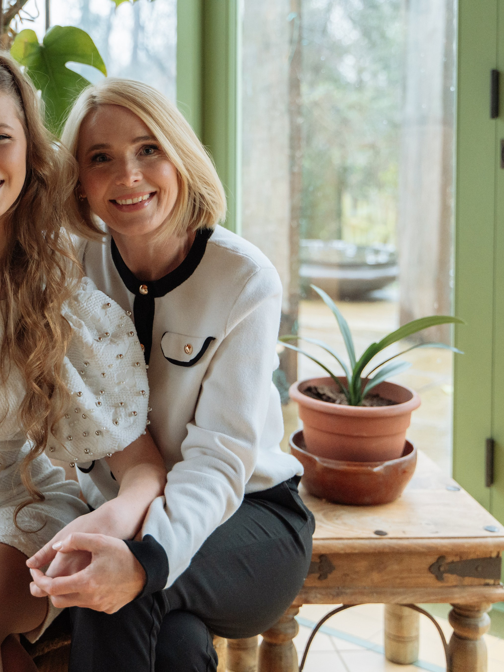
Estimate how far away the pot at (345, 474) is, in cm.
201.5
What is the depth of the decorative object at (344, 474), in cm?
201.5
